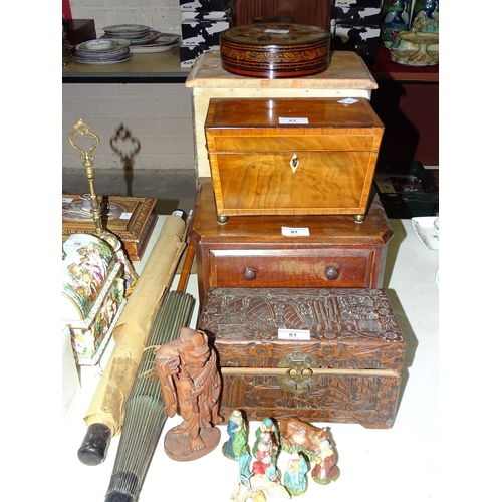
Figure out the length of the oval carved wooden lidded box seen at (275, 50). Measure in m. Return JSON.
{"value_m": 0.20}
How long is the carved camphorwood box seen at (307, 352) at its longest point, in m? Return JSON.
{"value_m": 0.32}
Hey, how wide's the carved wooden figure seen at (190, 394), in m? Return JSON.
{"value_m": 0.08}
